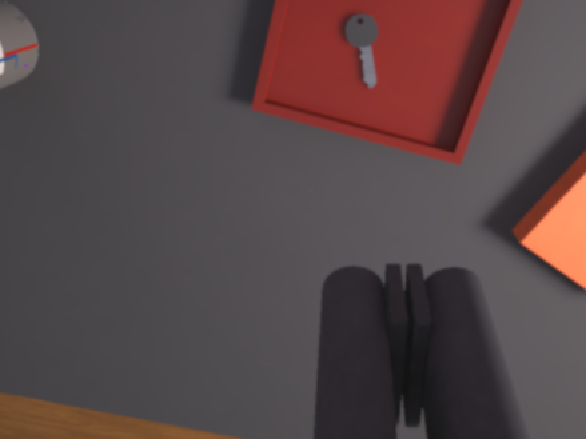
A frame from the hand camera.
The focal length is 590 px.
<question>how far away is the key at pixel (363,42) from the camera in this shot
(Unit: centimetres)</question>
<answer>About 36.6 centimetres.</answer>
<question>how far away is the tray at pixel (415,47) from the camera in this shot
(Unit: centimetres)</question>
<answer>About 36.8 centimetres.</answer>
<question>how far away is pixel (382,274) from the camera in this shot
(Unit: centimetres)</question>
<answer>About 44.1 centimetres.</answer>
